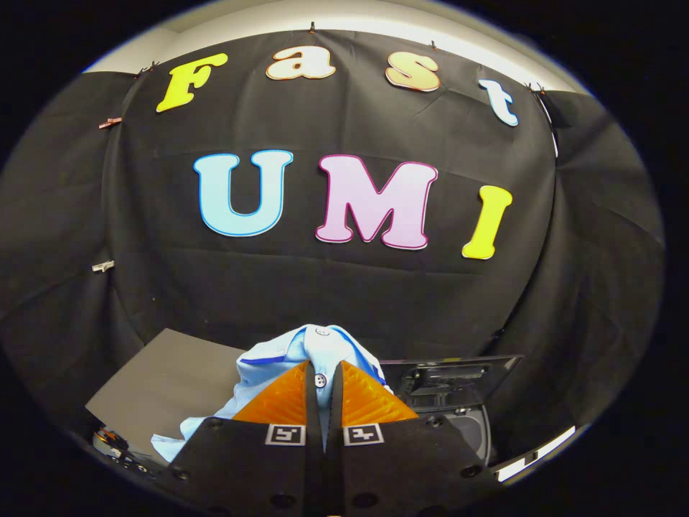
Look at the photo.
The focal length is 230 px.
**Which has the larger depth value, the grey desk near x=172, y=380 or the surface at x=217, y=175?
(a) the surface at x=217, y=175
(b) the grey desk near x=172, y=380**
(a)

